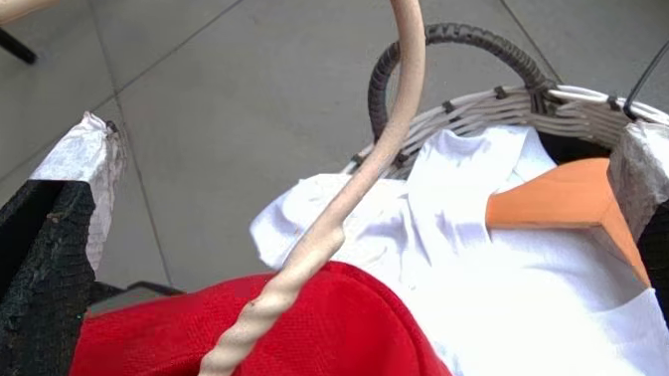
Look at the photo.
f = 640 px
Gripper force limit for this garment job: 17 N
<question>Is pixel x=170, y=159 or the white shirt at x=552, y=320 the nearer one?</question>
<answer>The white shirt at x=552, y=320.</answer>
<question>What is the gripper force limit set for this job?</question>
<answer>17 N</answer>
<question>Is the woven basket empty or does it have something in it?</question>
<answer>It has clothing in it</answer>
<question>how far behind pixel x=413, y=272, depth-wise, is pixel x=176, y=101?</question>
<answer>Approx. 62.7 cm.</answer>
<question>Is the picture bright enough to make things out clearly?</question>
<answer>Yes, it's well lit</answer>
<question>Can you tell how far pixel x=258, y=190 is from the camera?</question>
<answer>Approx. 94.3 cm.</answer>
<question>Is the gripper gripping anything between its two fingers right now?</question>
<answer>No, nothing appears gripped</answer>
